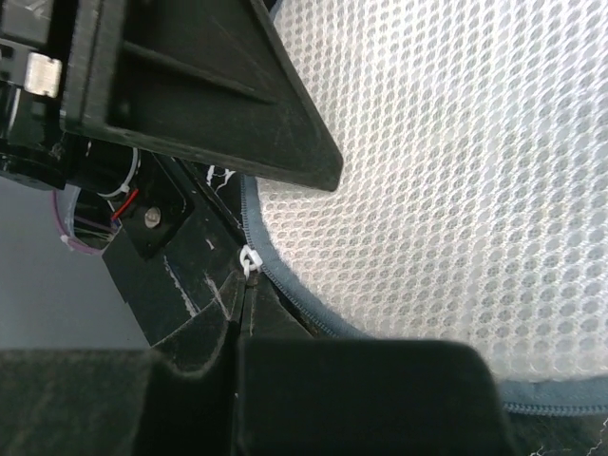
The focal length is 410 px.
farthest of the spot at pixel (555, 428) and the spot at pixel (45, 74): The spot at pixel (555, 428).
nearer item, the spot at pixel (18, 96) vs the spot at pixel (307, 260): The spot at pixel (307, 260).
distance the spot at pixel (198, 209) to the spot at pixel (339, 232): 0.237 m.
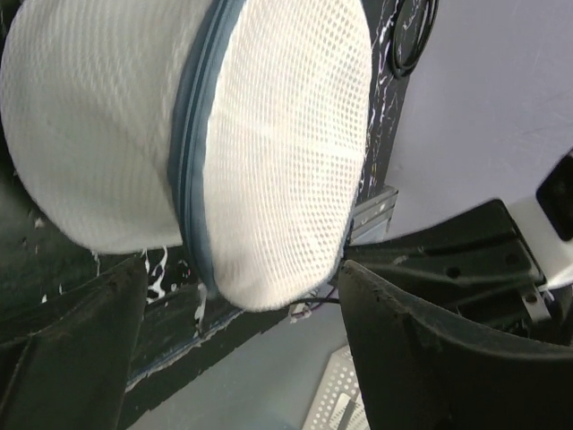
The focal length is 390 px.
farthest of the spot at pixel (91, 39) and the spot at pixel (17, 256): The spot at pixel (17, 256).
nearer item, the spot at pixel (100, 331) vs the spot at pixel (329, 254): The spot at pixel (100, 331).
distance the spot at pixel (286, 338) to the spot at pixel (202, 210): 0.492 m.
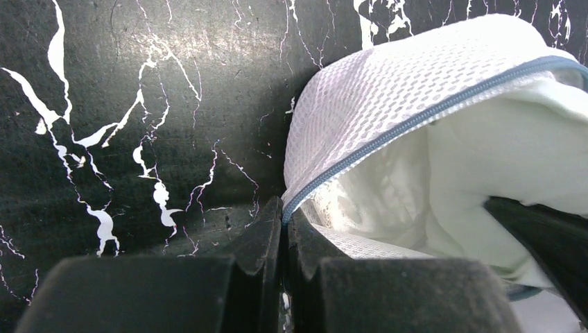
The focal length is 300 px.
farthest of the spot at pixel (546, 112) and the spot at pixel (205, 48): The spot at pixel (205, 48).
nearer item, the spot at pixel (139, 89) vs the spot at pixel (187, 225): The spot at pixel (139, 89).
distance the spot at pixel (473, 95) to the spot at pixel (139, 89): 0.159 m.
